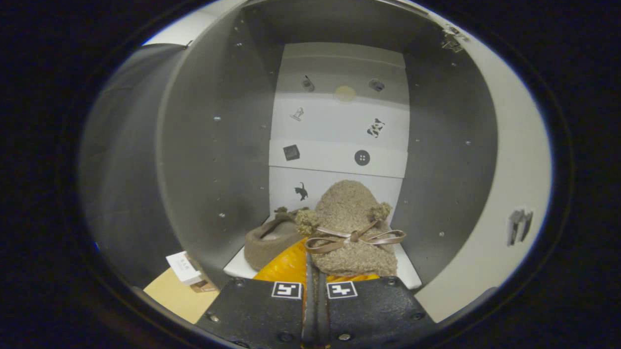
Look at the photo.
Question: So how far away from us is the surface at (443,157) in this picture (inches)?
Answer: 7.8 in

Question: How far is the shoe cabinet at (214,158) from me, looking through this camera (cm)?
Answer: 19.2 cm

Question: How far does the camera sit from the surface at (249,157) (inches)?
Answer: 11.4 in

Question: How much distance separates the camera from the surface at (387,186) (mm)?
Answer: 367 mm

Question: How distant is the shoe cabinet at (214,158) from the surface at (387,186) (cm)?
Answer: 37.4 cm

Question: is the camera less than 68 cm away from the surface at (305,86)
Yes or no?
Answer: yes

